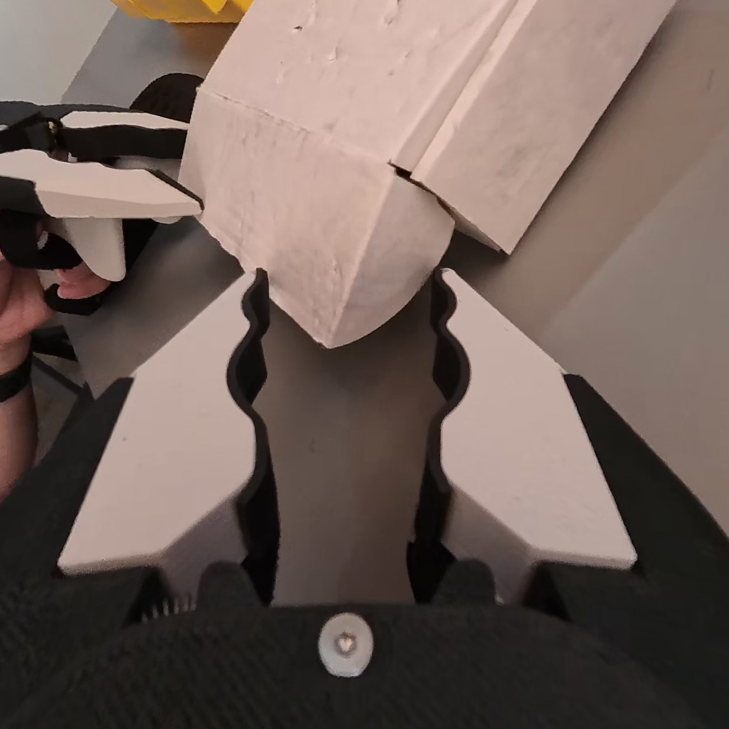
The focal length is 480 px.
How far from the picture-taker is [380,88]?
0.397 ft

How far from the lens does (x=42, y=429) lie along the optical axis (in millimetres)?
1742

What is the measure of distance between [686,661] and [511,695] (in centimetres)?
2.2

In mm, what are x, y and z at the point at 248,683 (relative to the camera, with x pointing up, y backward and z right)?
(-31, -51, -12)

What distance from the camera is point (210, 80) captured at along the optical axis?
18.9 centimetres

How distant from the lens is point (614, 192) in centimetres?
14.3

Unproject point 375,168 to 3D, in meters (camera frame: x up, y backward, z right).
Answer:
(0.051, -0.115, 0.003)

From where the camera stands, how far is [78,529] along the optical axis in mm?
68

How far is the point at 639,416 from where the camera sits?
4.96 inches

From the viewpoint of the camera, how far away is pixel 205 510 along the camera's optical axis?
70 millimetres

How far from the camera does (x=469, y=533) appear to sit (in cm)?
7.3

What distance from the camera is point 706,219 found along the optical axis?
12.7cm

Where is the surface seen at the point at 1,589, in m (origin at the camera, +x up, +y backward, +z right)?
(-0.027, -0.061, -0.045)
